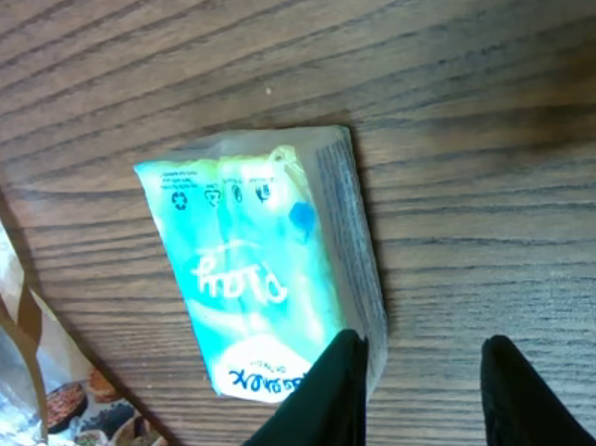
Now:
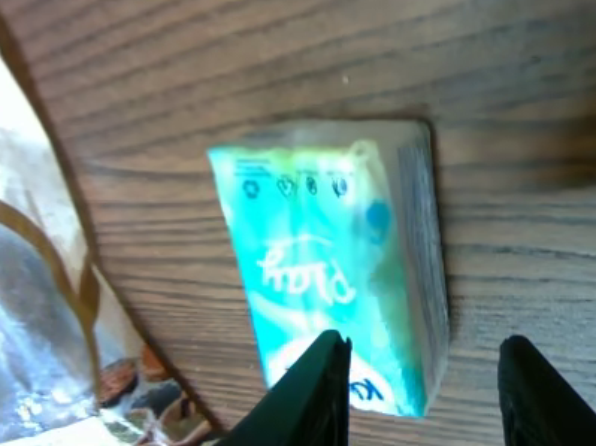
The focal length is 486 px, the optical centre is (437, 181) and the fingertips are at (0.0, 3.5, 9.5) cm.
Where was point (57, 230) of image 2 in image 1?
out of view
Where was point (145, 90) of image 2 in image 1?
[73, 111]
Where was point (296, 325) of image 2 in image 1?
[235, 329]
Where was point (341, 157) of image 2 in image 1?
[262, 163]
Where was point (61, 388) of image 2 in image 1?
[5, 418]
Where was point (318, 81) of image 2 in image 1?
[243, 93]
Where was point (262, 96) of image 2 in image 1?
[190, 111]
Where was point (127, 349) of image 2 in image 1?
[73, 372]
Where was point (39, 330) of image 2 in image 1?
out of view
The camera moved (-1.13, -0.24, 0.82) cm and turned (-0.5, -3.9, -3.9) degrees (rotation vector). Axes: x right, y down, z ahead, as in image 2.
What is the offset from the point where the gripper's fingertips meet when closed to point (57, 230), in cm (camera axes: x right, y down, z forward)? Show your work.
In image 1: out of view, so can't triangulate
Depth ≈ 16.7 cm
Right of the camera = (x - centre x) · depth / focal length = (57 - 437) · 16.7 / 486 = -13.1 cm
Down from the camera = (y - centre y) · depth / focal length = (230 - 181) · 16.7 / 486 = 1.7 cm
Offset = (right, down, depth) - fingertips = (-13.1, 1.7, 16.7) - (0.0, 3.5, 9.5) = (-13.1, -1.8, 7.2) cm
Between the fingers? no
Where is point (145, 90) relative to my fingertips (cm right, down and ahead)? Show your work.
In image 1: (73, 111)
Lens distortion: small, but the point shifts too little to triangulate reliably
Depth ≈ 14.8 cm
Right of the camera = (x - centre x) · depth / focal length = (145 - 437) · 14.8 / 486 = -8.9 cm
Down from the camera = (y - centre y) · depth / focal length = (90 - 181) · 14.8 / 486 = -2.8 cm
Offset = (right, down, depth) - fingertips = (-8.9, -2.8, 14.8) - (0.0, 3.5, 9.5) = (-8.9, -6.3, 5.3) cm
Between the fingers? no
